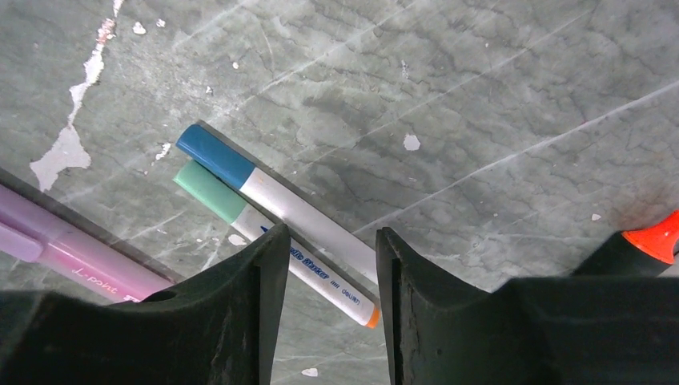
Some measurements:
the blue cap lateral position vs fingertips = 0.051 meters left
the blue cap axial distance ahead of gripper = 0.021 meters
